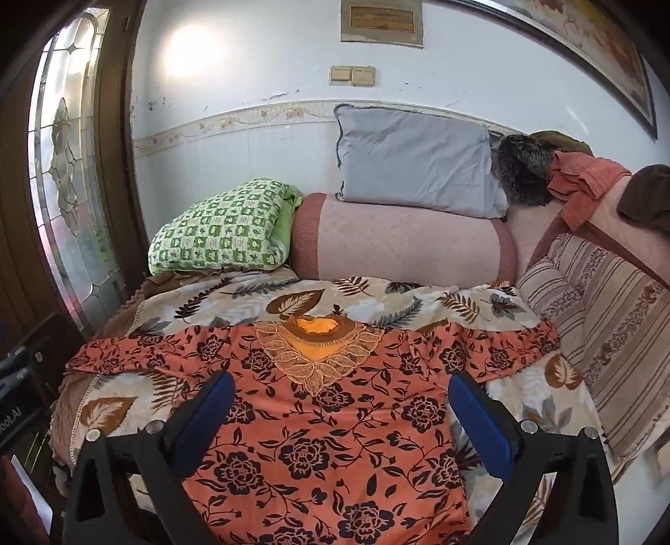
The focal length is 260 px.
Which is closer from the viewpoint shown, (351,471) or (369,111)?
(351,471)

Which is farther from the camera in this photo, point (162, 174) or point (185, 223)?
point (162, 174)

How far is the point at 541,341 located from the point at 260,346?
676 millimetres

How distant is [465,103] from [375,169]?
0.51m

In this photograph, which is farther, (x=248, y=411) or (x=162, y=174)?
(x=162, y=174)

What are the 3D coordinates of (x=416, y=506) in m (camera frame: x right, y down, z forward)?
(0.105, 0.287, 0.254)

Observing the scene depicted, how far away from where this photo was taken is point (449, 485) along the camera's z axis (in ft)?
0.90

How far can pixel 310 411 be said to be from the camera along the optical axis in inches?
15.62

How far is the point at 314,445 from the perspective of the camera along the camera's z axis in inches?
13.39

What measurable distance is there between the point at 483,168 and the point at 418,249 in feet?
1.35

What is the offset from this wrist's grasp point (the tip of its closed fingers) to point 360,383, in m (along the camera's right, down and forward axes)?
(0.037, 0.125, 0.327)

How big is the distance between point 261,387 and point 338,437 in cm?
16.6

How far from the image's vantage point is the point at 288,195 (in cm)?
88.2

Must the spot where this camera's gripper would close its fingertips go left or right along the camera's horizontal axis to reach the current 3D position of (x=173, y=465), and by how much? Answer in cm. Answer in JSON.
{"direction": "left", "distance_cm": 5.4}

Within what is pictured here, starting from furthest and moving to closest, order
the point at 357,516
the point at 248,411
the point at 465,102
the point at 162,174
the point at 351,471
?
1. the point at 162,174
2. the point at 465,102
3. the point at 248,411
4. the point at 351,471
5. the point at 357,516

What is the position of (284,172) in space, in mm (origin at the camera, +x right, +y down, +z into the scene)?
(-213, -480, 915)

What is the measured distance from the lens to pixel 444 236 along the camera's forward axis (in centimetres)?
76.0

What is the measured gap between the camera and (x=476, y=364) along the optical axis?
0.48 meters

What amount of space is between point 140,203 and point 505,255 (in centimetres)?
157.2

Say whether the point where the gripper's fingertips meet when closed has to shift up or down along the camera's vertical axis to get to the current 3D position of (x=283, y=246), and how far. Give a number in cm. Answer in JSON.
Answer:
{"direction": "up", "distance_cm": 18.2}

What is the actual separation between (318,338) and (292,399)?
0.16 meters

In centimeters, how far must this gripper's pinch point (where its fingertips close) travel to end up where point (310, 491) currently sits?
27.6

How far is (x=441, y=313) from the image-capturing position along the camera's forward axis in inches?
24.96

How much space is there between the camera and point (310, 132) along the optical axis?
2.714 ft

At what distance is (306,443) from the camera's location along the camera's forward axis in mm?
344

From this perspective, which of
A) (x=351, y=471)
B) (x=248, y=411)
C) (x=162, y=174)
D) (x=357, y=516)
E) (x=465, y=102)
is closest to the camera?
(x=357, y=516)

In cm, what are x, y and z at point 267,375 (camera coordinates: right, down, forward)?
(-13.6, 15.0, 45.8)
